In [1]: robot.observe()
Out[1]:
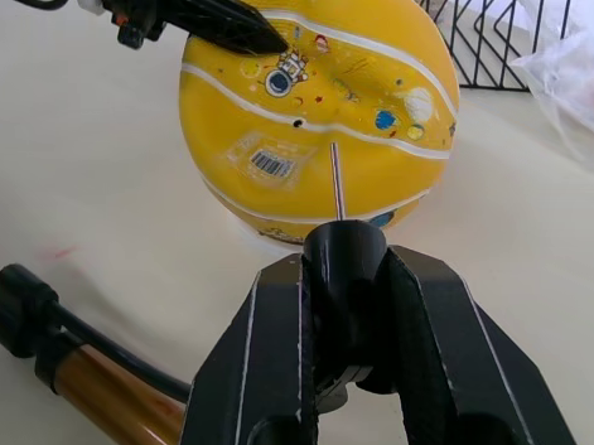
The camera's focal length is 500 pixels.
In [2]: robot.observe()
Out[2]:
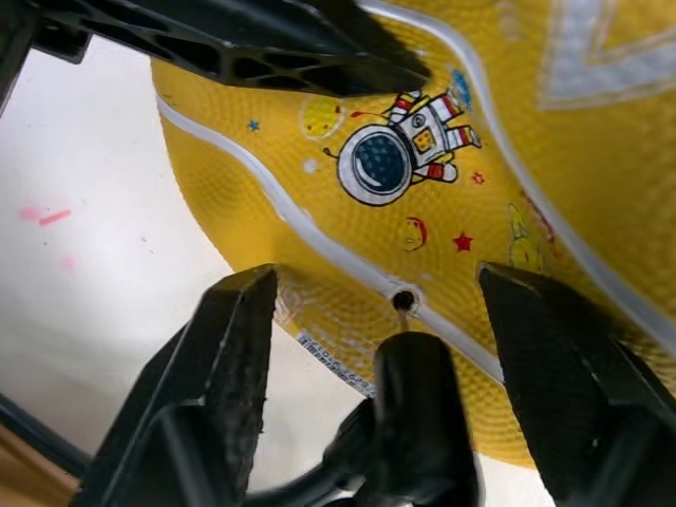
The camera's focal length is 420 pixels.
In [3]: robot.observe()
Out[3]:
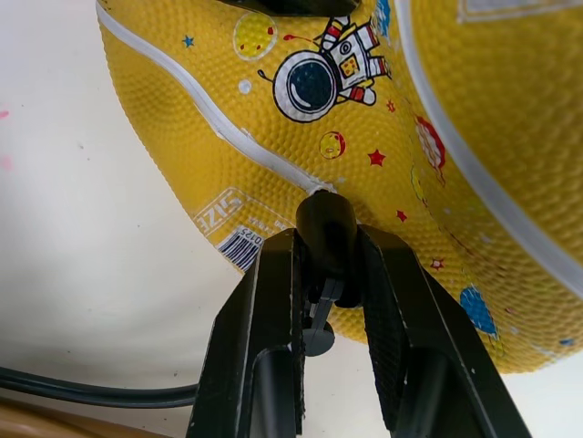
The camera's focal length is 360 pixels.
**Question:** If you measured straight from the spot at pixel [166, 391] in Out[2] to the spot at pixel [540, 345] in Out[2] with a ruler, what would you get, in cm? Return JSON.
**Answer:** {"result_cm": 6.6}

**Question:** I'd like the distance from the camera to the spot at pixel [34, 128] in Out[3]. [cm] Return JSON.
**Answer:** {"result_cm": 16.8}

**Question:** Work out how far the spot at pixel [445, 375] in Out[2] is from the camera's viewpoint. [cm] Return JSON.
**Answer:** {"result_cm": 8.2}

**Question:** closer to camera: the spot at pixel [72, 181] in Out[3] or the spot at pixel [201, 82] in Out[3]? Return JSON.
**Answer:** {"result": "spot at pixel [201, 82] in Out[3]"}

